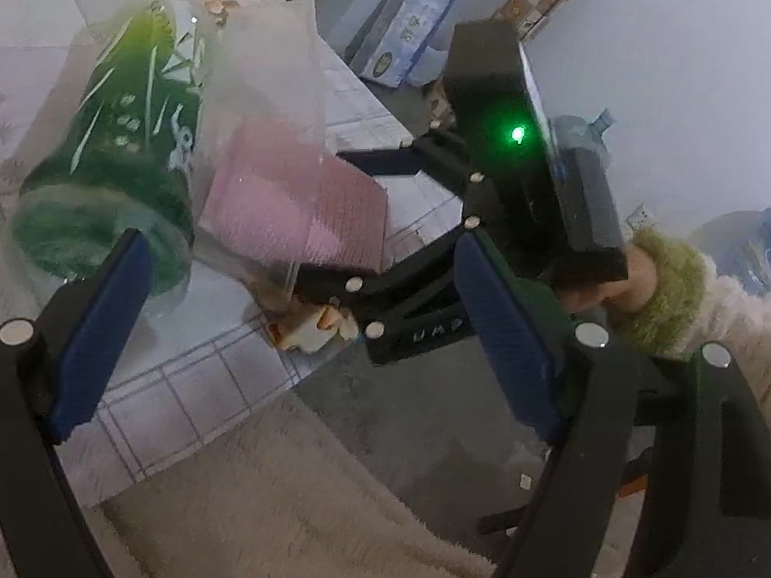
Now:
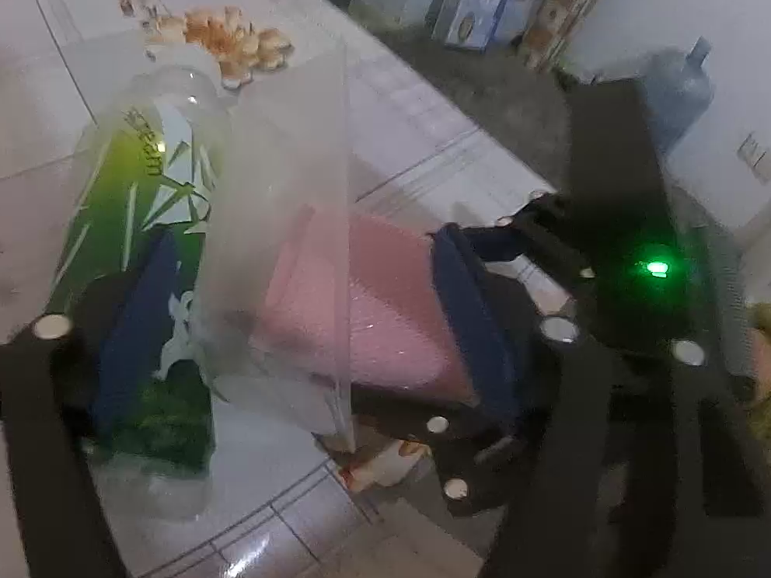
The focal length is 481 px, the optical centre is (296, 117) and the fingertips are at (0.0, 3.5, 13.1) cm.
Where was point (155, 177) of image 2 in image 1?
[169, 48]
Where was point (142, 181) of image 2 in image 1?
[161, 46]
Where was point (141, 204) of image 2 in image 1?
[158, 61]
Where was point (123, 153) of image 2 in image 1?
[146, 26]
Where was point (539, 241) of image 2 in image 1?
[435, 157]
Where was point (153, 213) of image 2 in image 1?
[165, 69]
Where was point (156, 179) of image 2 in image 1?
[169, 50]
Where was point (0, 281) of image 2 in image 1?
out of view
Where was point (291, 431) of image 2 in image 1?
[232, 284]
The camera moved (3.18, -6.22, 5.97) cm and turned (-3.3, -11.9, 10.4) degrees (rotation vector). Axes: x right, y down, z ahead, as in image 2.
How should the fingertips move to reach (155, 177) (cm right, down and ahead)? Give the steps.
Same point in image 1: (169, 48)
Lens distortion: small
With the camera's turn undone = (169, 48) rotated by (3.3, 11.9, -10.4) degrees = (258, 37)
Disparity in y = 37 − 177 = -140 px
Pixels from centre = 37 − 117 = -80 px
Depth = (focal length × move down − pixels from centre × move ahead) ÷ disparity = (481 × (-6.22) − (-80) × 5.97) ÷ (-140) = (-2991.82 − (-477.6)) ÷ (-140) = -2514.22 ÷ (-140) = 18.0 cm
Right of the camera ≈ -5.4 cm
Down from the camera ≈ 2.3 cm
From the fingertips = (right, down, depth) − fingertips = (-5.4, 2.3, 18.0) − (0.0, 3.5, 13.1) = (-5.4, -1.2, 4.9) cm
Is that point where the fingertips would close? no
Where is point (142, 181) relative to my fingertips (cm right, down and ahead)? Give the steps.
Same point in image 1: (161, 46)
Lens distortion: small
With the camera's turn undone = (161, 46) rotated by (3.3, 11.9, -10.4) degrees = (250, 37)
Disparity in y = 37 − 181 = -144 px
Pixels from centre = 37 − 117 = -80 px
Depth = (focal length × move down − pixels from centre × move ahead) ÷ disparity = (481 × (-6.22) − (-80) × 5.97) ÷ (-144) = (-2991.82 − (-477.6)) ÷ (-144) = -2514.22 ÷ (-144) = 17.5 cm
Right of the camera ≈ -5.8 cm
Down from the camera ≈ 2.4 cm
From the fingertips = (right, down, depth) − fingertips = (-5.8, 2.4, 17.5) − (0.0, 3.5, 13.1) = (-5.8, -1.1, 4.4) cm
Is that point where the fingertips would close? no
